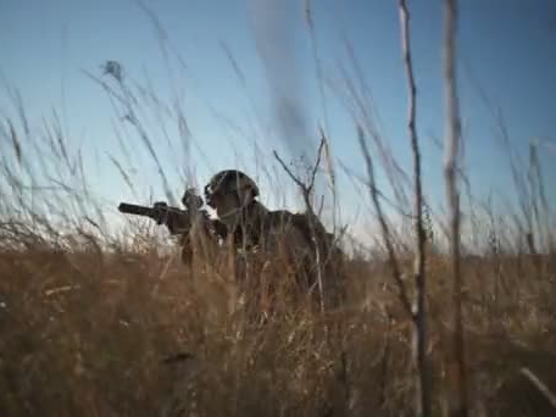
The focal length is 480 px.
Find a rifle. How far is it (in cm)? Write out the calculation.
Pixel: (161, 215)
Edges: (120, 204), (189, 223)
Apparent size = √((189 − 120)² + (223 − 204)²) = 72 px
Real size ≈ 39.0 cm
Distance = focal length × real size ÷ apparent size = 480 × 39.0 ÷ 72 = 260.0 cm
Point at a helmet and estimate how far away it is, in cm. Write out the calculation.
Pixel: (231, 185)
Edges: (206, 185), (256, 185)
Apparent size = 256 − 206 = 50 px
Real size ≈ 31.4 cm
Distance = focal length × real size ÷ apparent size = 480 × 31.4 ÷ 50 = 301.4 cm
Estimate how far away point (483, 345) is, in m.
1.370
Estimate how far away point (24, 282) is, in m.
1.484
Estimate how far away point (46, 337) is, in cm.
137.6
